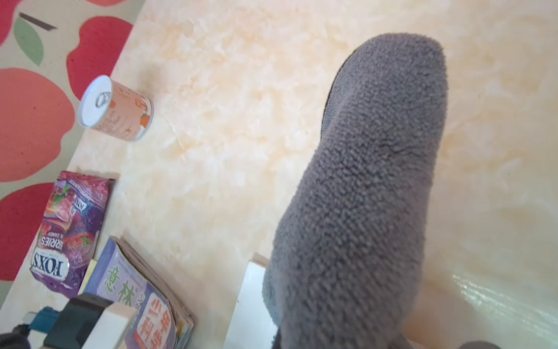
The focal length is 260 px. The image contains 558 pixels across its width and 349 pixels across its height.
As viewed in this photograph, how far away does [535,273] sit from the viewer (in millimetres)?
169

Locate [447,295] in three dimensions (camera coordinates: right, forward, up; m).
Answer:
(0.131, 0.192, -0.087)

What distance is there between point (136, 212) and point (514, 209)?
43.6 cm

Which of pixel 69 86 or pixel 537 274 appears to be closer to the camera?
pixel 537 274

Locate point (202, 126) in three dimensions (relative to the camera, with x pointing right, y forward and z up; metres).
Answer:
(-0.104, 0.370, 0.063)

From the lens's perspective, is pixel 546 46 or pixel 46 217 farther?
pixel 46 217

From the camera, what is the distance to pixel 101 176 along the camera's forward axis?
0.459m

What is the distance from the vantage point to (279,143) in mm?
300

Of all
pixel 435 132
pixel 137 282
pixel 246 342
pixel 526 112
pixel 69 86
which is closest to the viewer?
pixel 435 132

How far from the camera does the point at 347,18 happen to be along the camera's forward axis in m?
0.294

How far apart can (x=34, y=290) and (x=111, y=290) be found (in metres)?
0.214

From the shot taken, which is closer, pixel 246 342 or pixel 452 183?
pixel 452 183

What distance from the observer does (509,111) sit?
19.5 centimetres

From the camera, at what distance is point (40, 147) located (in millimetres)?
529

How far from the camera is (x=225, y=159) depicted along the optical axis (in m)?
0.335

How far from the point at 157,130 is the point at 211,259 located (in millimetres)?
216

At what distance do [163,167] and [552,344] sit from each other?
16.89 inches

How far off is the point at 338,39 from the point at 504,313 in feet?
0.931

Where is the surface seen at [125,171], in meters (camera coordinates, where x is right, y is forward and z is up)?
(-0.235, 0.429, 0.007)

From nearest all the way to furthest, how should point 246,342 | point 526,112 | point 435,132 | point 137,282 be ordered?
point 435,132 → point 526,112 → point 246,342 → point 137,282

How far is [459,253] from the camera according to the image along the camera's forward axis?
0.193 metres

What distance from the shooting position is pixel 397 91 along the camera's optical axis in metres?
0.077

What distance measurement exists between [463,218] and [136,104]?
1.440 ft
